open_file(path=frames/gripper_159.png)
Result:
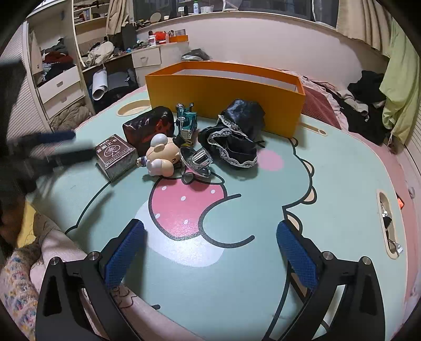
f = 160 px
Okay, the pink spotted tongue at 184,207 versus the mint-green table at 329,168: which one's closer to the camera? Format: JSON {"value": "pink spotted tongue"}
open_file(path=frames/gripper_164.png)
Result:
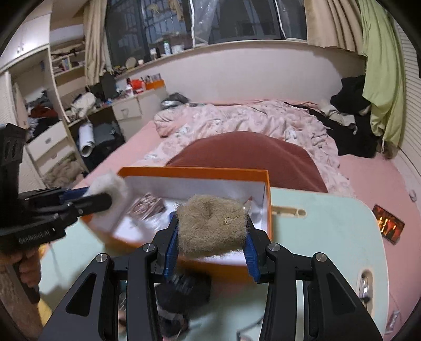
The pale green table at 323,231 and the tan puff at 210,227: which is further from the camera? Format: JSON {"value": "pale green table"}
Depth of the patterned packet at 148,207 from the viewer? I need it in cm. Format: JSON {"value_cm": 26.8}
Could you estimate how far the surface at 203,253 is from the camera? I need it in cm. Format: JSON {"value_cm": 9.1}
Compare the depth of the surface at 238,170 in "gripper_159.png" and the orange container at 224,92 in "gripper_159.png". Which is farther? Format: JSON {"value": "orange container at 224,92 in \"gripper_159.png\""}
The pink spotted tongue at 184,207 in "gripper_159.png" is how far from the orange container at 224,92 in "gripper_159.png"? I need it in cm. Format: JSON {"value_cm": 15.4}
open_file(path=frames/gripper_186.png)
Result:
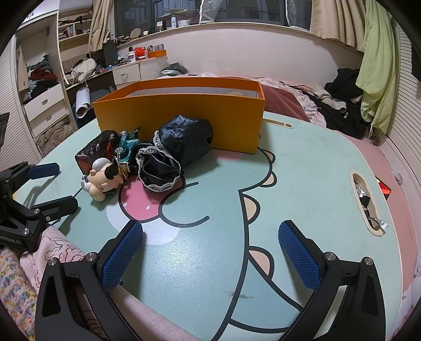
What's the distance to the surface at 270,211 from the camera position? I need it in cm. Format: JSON {"value_cm": 12.9}
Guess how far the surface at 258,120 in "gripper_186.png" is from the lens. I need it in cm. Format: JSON {"value_cm": 16.2}
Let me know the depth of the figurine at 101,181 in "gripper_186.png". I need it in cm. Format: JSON {"value_cm": 13.7}
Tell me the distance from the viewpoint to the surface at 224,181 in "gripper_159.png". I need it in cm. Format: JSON {"value_cm": 15.0}
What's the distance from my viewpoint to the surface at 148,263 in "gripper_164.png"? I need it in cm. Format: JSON {"value_cm": 6.3}
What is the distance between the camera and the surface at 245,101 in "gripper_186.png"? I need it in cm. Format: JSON {"value_cm": 15.0}
